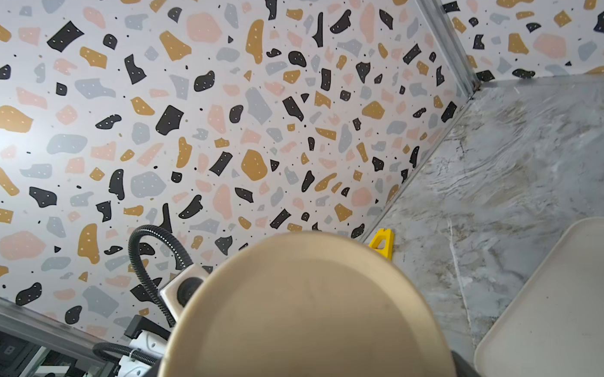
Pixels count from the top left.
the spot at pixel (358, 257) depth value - 8.9 cm
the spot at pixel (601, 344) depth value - 31.6 cm
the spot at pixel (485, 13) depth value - 63.2 cm
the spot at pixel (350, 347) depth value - 8.2 cm
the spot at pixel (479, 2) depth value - 62.6 cm
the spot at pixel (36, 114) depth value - 51.1 cm
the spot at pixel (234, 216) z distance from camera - 66.5 cm
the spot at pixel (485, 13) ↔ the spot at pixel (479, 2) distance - 2.5 cm
